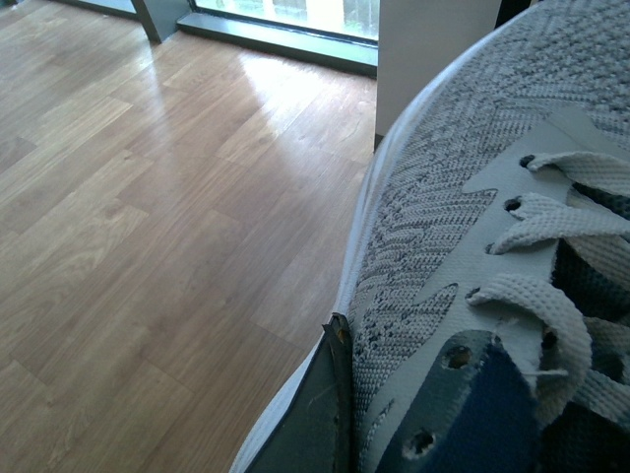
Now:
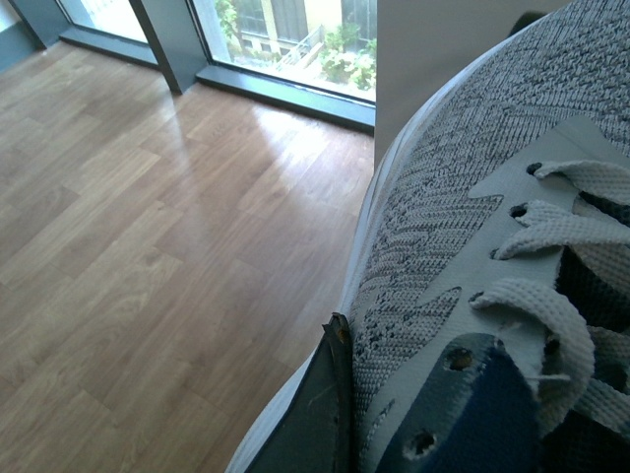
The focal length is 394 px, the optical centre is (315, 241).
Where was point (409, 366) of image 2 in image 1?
on the gripper
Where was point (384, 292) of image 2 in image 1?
moved
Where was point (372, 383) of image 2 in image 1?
on the gripper
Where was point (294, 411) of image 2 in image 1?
on the gripper
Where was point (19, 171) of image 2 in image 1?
out of view
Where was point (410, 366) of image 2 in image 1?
on the gripper
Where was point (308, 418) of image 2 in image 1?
on the gripper
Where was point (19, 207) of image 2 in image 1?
out of view
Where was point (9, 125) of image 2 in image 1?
out of view
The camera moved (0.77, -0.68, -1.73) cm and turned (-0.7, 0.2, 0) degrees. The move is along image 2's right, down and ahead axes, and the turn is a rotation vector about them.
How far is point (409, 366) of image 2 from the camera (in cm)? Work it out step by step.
In image 1: it moves with the camera, so can't triangulate
Depth ~ 7.1 cm
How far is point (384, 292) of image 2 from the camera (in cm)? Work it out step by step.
In image 1: it moved, so can't triangulate
Depth ~ 9.2 cm
